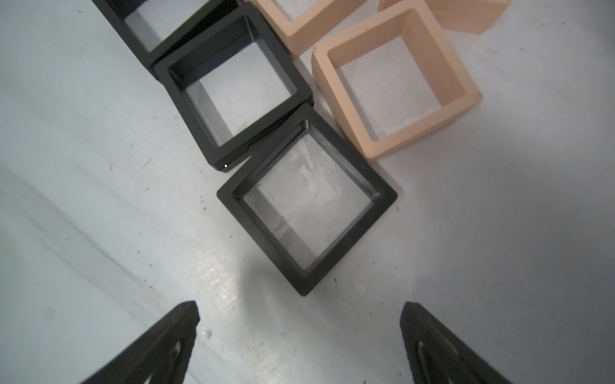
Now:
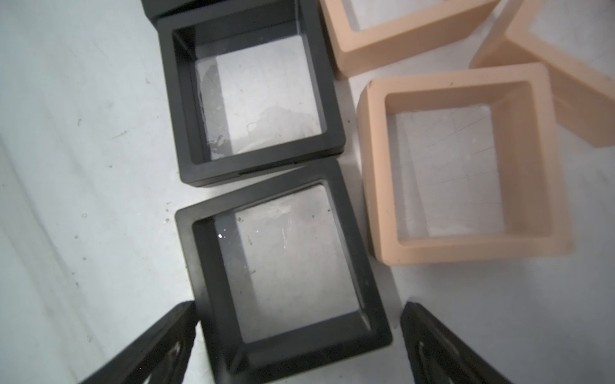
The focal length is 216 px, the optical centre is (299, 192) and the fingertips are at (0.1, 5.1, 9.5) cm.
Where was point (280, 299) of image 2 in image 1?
[312, 226]
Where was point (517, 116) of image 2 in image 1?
[417, 33]
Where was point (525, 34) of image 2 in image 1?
out of view
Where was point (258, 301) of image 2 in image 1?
[299, 235]
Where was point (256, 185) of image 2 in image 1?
[261, 149]
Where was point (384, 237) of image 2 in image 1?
[362, 141]
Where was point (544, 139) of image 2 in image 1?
[437, 39]
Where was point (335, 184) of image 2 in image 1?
[315, 119]
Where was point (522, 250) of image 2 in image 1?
[452, 110]
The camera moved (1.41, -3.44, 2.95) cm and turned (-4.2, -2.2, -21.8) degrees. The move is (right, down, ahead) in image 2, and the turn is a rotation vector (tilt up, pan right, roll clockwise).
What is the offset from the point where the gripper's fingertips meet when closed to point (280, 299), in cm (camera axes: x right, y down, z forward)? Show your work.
In image 1: (312, 226)
Lens distortion: small
Without the rotation = (312, 226) rotated by (4.2, 2.2, 21.8) degrees = (309, 214)
Parallax in y = 214 - 299 = -85 px
Pixels from centre = 214 - 192 = 22 px
Depth = (focal length * move down - pixels from centre * move ahead) / parallax = (216 * (-3.44) - 22 * 2.95) / (-85) = (-743.04 - 64.9) / (-85) = -807.94 / (-85) = 9.5 cm
Right of the camera ~ -0.8 cm
Down from the camera ~ 4.4 cm
From the fingertips = (right, down, depth) - fingertips = (-0.8, 4.4, 9.5) - (0.1, 5.1, 9.5) = (-0.9, -0.7, 0.0) cm
Is that point where the fingertips would close? yes
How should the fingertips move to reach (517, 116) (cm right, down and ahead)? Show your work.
In image 1: (417, 33)
Lens distortion: small, but non-square pixels can throw off triangulation
Depth by eye ~ 9.0 cm
Right of the camera ~ 9.1 cm
Down from the camera ~ -2.9 cm
From the fingertips = (right, down, depth) - fingertips = (9.1, -2.9, 9.0) - (0.1, 5.1, 9.5) = (9.0, -8.0, -0.5) cm
Is that point where the fingertips would close? no
